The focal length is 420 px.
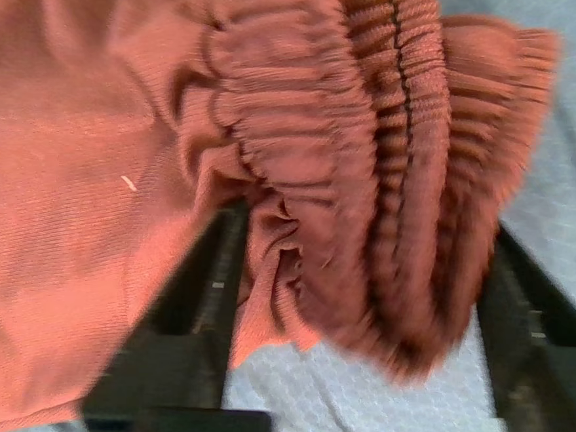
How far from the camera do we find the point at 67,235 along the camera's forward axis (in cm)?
16.3

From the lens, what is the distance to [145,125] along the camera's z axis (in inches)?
5.47

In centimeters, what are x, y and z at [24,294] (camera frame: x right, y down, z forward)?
(-10.6, 3.2, 17.7)

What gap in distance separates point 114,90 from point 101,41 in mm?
14

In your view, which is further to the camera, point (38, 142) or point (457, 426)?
point (457, 426)

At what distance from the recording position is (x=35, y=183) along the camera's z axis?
6.16 inches

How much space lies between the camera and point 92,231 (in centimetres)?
16.1

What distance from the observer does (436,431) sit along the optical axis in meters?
0.216

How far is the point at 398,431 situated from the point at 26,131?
0.215 metres

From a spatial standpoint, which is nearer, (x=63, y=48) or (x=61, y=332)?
(x=63, y=48)

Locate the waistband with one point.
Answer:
(394, 185)

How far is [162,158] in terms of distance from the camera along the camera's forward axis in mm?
144

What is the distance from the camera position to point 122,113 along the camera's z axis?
0.140 m

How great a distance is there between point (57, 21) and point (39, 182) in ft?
0.184

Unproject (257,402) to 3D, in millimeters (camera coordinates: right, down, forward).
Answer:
(-15, 91, 206)

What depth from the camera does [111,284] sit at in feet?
0.559

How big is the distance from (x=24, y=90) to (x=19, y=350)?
0.376ft
